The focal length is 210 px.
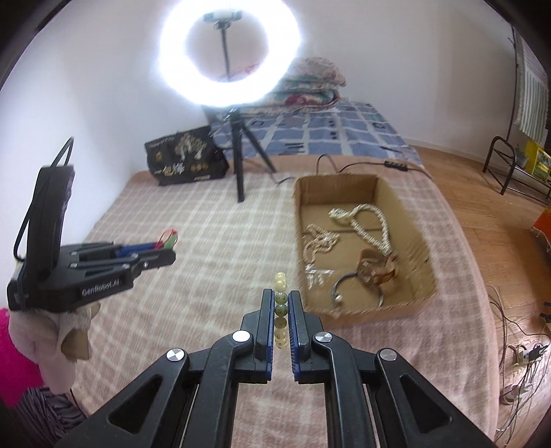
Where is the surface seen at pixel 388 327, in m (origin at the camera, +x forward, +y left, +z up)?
(0.233, -0.147, -0.115)

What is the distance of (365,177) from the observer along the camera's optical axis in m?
0.37

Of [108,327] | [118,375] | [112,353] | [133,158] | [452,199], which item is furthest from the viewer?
[452,199]

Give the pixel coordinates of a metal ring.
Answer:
(357,287)

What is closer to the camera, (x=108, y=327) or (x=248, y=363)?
(x=248, y=363)

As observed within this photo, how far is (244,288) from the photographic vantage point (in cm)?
30.5

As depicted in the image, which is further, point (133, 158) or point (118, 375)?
point (133, 158)

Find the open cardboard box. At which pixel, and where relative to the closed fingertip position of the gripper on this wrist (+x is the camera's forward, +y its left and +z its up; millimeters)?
(422, 308), offset (84, -183, -51)

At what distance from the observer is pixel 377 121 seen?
86.6 cm

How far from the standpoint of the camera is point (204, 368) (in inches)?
2.50

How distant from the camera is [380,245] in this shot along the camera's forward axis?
314 millimetres

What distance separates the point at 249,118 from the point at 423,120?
4.440ft

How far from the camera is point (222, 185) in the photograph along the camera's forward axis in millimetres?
515

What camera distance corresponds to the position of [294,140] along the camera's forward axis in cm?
72.3

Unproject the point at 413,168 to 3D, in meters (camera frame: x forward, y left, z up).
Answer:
(0.488, -0.386, 0.203)

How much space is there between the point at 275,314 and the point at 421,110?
184.6 centimetres

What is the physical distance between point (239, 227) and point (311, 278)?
0.572ft

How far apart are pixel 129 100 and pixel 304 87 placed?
2.715ft

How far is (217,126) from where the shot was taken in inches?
40.37
